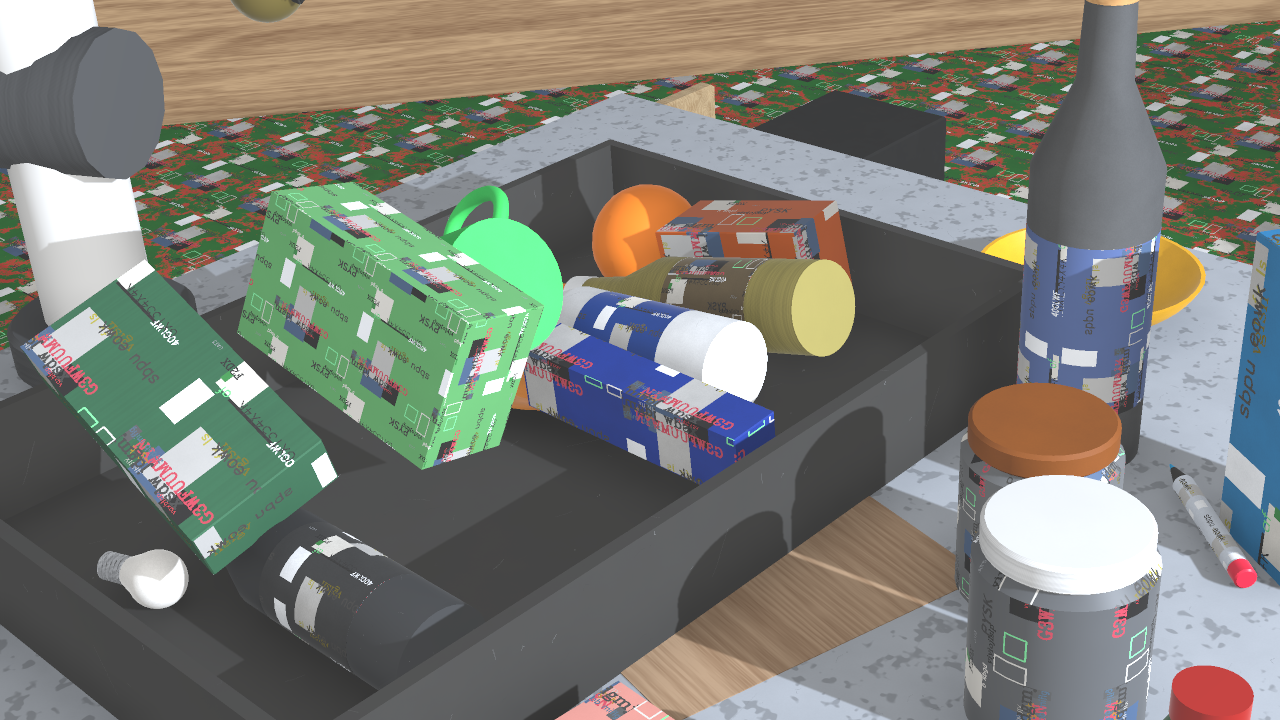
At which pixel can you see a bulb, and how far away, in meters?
(147, 576), 0.934 meters

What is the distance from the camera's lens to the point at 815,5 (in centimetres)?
427.0

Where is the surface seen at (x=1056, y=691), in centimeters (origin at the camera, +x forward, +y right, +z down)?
(77.9, 19.1, 15.2)

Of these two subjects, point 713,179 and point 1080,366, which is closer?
point 1080,366

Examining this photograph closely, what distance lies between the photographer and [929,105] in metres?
4.039

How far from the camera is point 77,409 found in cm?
92.0

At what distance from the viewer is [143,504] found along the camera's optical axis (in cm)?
104.9

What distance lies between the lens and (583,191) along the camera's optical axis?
1.334 m

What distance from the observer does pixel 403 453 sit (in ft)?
3.140

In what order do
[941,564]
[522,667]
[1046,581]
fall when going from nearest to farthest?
[1046,581] → [522,667] → [941,564]

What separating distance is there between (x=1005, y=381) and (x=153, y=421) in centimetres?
53.5

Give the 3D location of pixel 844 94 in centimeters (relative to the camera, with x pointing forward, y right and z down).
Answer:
(344.8, 41.5, -53.9)

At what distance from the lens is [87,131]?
109.5cm

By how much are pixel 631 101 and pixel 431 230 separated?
46.3 cm

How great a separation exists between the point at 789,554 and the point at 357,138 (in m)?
3.234

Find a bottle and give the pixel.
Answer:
(751, 295)

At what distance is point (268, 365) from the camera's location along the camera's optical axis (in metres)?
1.156

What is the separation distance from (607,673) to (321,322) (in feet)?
0.878

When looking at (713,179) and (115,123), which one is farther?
(713,179)
